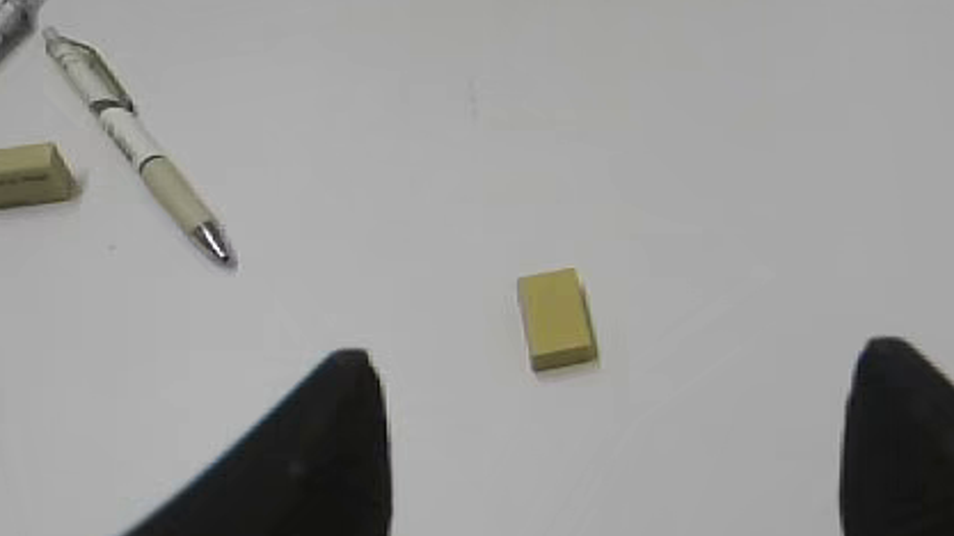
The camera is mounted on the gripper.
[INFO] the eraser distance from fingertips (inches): 10
